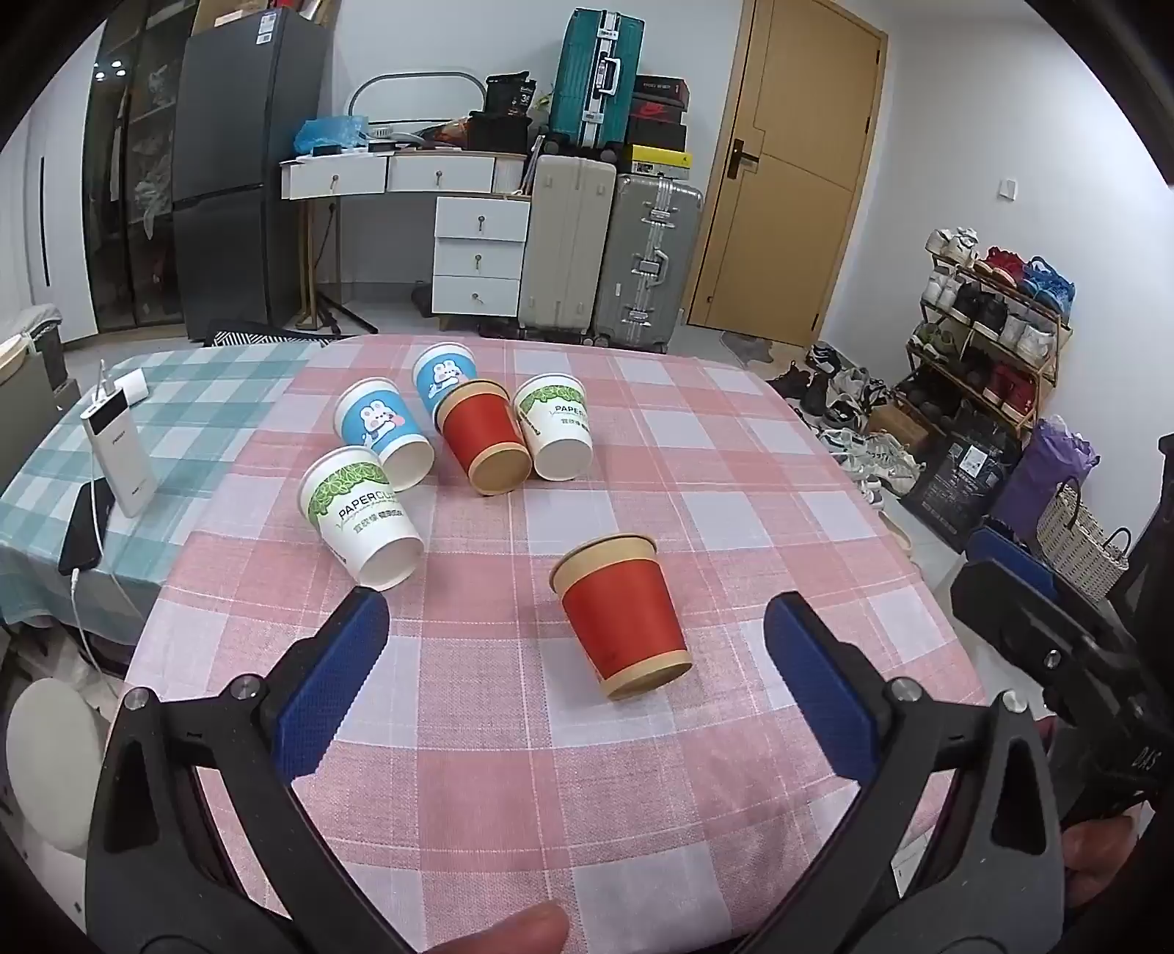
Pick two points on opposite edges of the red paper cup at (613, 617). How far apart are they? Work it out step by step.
Physical span: about 6.2 cm
Endpoints: (573, 630), (671, 599)
Apparent span = sqrt((671 - 573)^2 + (630 - 599)^2) = 103 px
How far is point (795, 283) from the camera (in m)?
2.48
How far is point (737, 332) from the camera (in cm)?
263.1
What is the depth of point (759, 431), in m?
0.57
